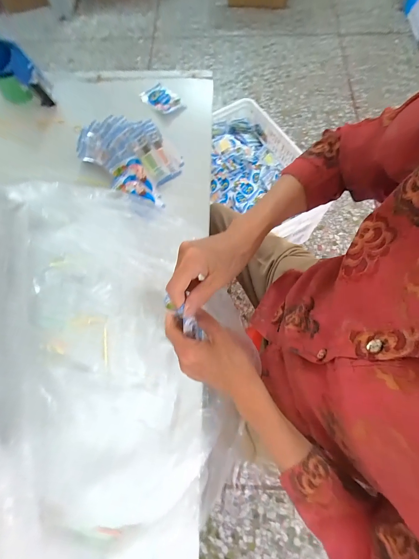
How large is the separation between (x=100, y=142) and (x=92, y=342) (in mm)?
408

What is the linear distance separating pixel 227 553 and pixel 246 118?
64.13 inches

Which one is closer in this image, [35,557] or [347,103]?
[35,557]

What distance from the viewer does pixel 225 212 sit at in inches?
26.76

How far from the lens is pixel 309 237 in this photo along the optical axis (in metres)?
1.221

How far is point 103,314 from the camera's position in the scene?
453 millimetres

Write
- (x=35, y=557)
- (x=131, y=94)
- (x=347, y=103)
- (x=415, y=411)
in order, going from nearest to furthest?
(x=415, y=411) < (x=35, y=557) < (x=131, y=94) < (x=347, y=103)

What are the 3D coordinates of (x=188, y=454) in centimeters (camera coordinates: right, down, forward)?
(-3.1, 25.2, 38.3)

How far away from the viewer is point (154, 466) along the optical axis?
1.236 ft

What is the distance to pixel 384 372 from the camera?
0.222 m

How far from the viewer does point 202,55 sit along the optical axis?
178.4cm

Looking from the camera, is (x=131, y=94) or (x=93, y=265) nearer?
(x=93, y=265)

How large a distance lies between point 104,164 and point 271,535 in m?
1.175

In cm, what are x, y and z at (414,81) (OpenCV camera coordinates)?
(123.5, -119.5, 160.2)

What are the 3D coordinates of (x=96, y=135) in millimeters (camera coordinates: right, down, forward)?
(-233, -297, 547)

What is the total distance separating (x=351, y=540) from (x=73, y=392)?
0.372m

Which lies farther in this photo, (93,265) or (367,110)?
(367,110)

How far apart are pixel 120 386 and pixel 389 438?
1.159ft

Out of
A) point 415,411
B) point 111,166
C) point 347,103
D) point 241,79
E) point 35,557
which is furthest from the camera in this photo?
point 241,79

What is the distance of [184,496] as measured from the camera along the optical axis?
367mm

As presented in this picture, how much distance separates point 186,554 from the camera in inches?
13.85

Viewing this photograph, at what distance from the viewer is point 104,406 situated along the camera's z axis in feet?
1.309

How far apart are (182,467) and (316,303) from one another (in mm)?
298
